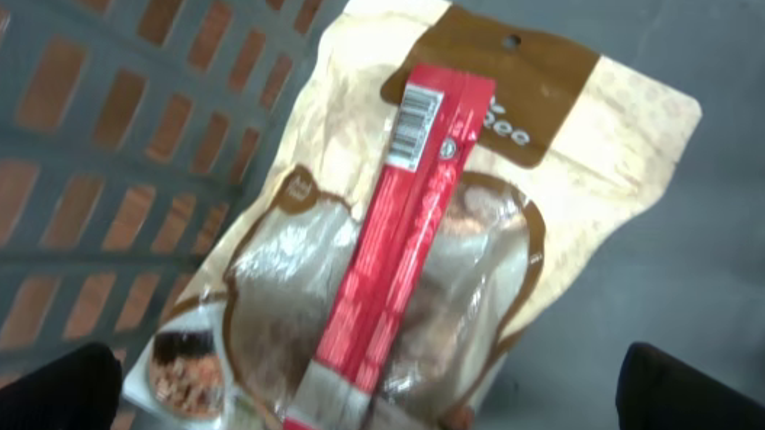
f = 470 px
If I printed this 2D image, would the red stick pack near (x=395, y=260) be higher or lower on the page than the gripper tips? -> The red stick pack near (x=395, y=260) is higher in the 2D image.
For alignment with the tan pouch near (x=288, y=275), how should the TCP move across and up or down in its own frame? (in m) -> The gripper should go 0.031 m left and 0.047 m down.
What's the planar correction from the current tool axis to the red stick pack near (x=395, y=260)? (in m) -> Move 0.014 m right and 0.027 m down.
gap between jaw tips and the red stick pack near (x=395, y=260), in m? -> My estimate: 0.087 m.
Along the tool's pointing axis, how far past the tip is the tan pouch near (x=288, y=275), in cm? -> About 10.2 cm along the axis.
